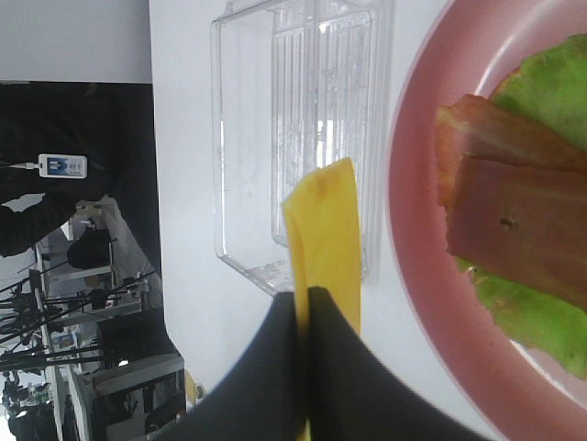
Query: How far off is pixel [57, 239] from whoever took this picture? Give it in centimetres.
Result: about 371.9 centimetres
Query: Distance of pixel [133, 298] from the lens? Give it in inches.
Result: about 128.5 inches
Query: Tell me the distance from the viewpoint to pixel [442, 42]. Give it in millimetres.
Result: about 197 millimetres
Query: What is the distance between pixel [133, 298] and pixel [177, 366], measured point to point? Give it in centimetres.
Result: about 103.5 centimetres
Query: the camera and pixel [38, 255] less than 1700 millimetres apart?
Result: no
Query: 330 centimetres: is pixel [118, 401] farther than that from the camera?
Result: no
